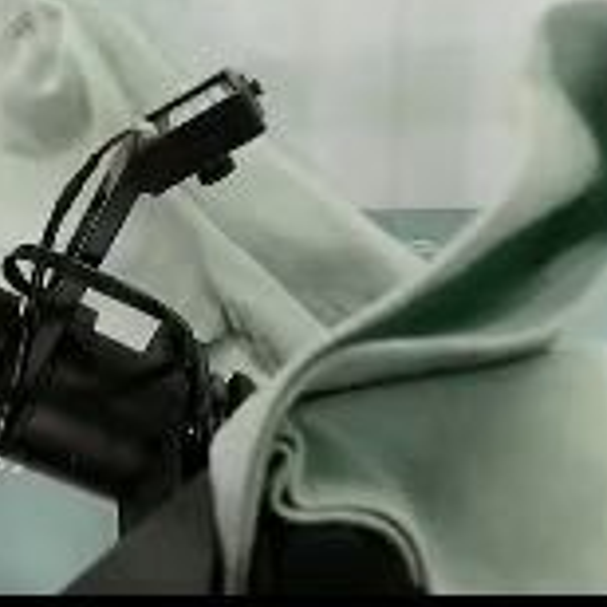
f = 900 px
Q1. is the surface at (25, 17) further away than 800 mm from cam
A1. no

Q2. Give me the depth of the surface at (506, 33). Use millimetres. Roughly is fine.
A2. 427

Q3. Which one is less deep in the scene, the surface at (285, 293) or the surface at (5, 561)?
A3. surface at (285, 293)

